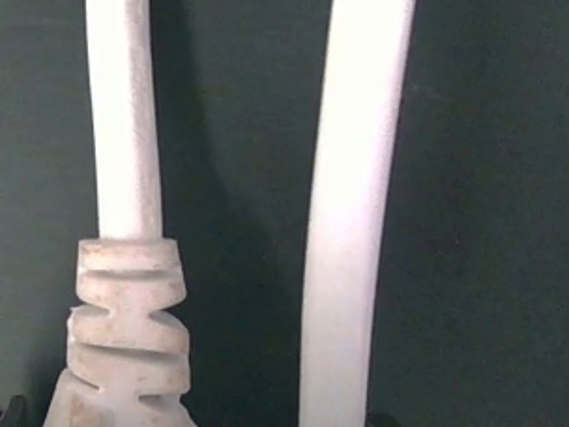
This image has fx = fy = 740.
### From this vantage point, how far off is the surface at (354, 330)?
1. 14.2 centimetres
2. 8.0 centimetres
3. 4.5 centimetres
2. 8.0 centimetres

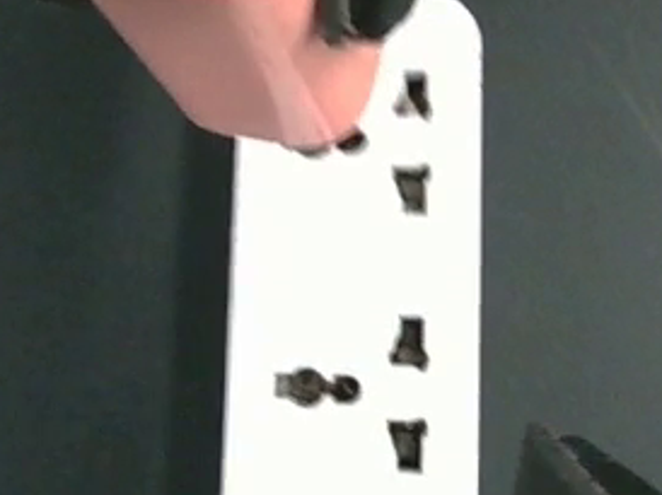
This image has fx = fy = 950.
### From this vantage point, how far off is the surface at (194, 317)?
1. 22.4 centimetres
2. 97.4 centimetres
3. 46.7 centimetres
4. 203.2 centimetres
1. 22.4 centimetres

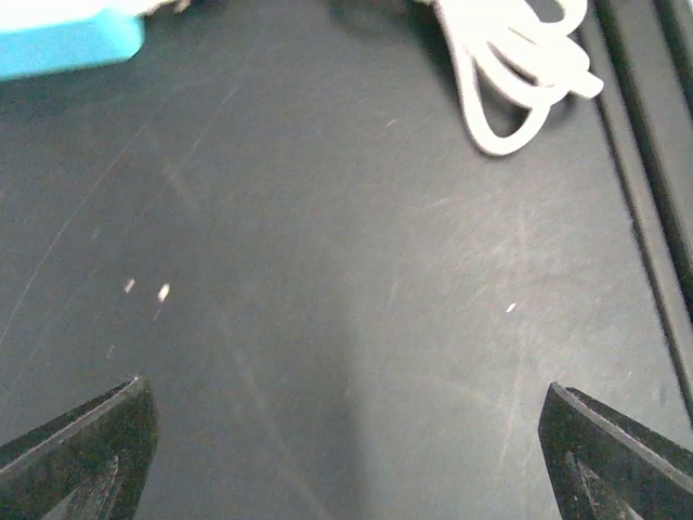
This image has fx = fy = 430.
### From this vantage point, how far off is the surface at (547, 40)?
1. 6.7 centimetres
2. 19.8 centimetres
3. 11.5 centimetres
2. 19.8 centimetres

